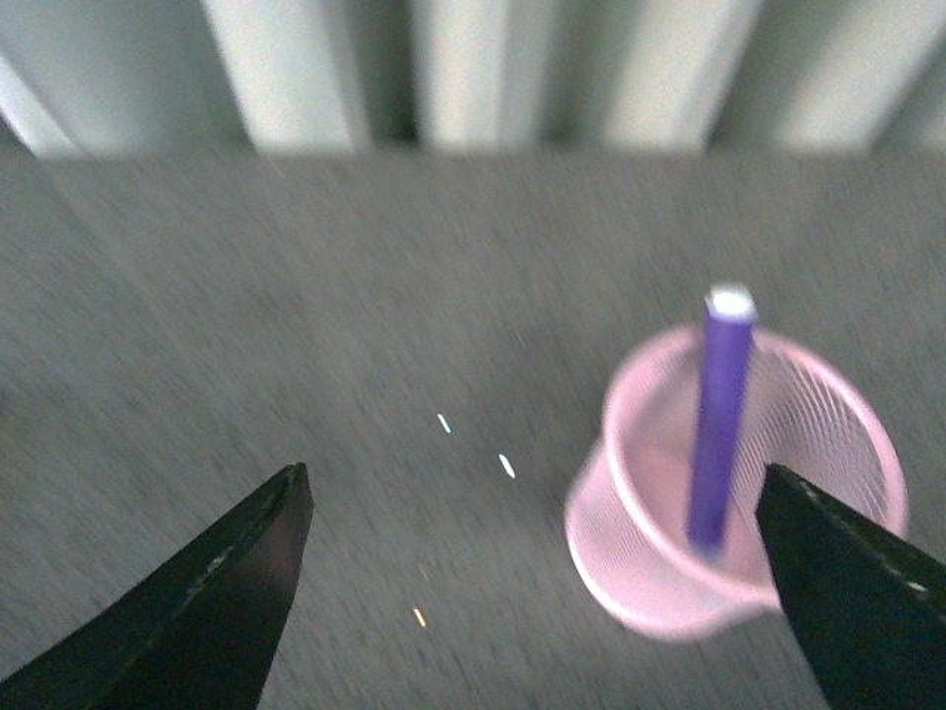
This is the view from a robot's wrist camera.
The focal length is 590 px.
Is the cup neither left of the centre nor in the exact middle of the photo? -> yes
After mirroring the image left-to-right, on which side of the gripper, left or right, would the cup sit? -> left
